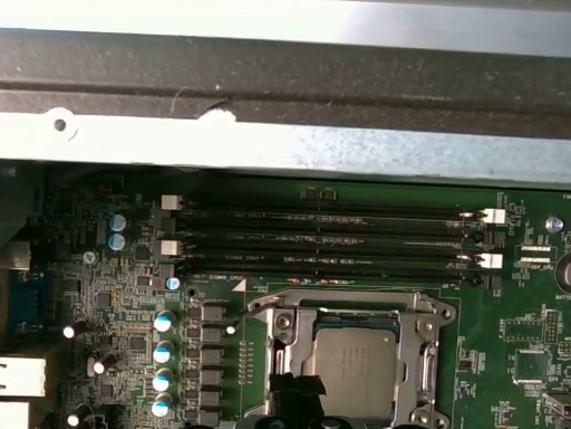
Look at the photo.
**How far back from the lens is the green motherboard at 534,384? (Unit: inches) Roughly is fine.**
about 9 inches

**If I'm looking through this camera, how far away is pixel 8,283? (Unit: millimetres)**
about 194 millimetres

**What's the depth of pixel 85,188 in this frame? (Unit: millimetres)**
about 208 millimetres

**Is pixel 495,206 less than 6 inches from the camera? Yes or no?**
no

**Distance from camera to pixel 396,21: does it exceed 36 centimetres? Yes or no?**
no

